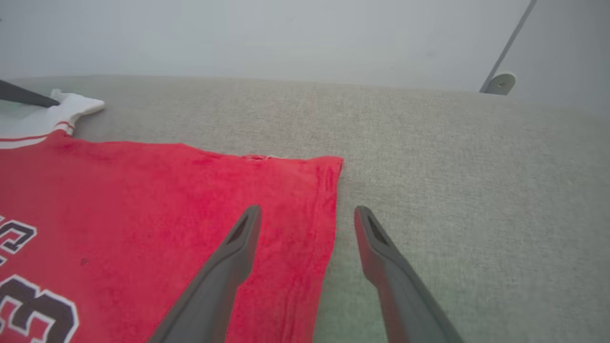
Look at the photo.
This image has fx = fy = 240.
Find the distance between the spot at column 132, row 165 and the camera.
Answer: Approx. 0.202 m.
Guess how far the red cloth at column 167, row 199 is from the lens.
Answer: Approx. 0.180 m.
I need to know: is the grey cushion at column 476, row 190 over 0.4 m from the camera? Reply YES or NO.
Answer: NO.
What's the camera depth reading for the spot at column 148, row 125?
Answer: Approx. 0.241 m.
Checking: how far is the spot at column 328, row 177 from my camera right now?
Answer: Approx. 0.182 m.
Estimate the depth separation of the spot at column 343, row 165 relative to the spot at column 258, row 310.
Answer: Approx. 0.060 m.
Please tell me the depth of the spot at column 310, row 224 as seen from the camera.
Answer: Approx. 0.162 m.
